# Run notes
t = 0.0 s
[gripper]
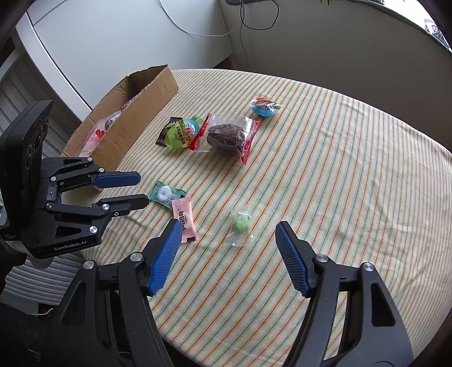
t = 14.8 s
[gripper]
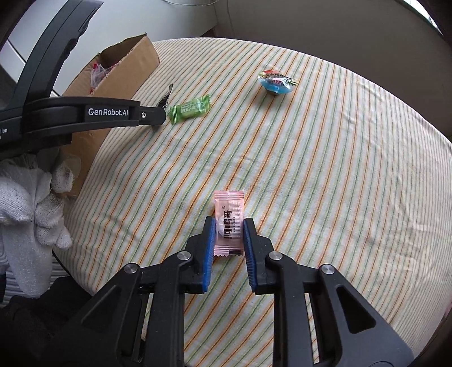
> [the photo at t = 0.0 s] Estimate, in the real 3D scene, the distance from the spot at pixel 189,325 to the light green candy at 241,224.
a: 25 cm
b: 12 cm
b
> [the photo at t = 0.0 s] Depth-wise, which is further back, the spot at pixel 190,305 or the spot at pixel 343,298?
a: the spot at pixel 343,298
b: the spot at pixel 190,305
b
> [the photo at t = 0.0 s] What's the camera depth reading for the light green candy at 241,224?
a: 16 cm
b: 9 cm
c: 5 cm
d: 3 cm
a
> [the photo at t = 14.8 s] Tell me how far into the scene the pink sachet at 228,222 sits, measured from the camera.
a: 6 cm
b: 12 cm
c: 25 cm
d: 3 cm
b
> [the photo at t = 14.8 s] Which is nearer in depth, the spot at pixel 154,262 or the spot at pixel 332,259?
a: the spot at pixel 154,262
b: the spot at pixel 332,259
b
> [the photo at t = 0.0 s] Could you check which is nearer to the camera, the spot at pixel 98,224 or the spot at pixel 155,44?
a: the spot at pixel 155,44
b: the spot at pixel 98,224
b
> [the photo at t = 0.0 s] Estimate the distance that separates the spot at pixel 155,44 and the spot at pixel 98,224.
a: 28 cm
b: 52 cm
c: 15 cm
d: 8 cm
b
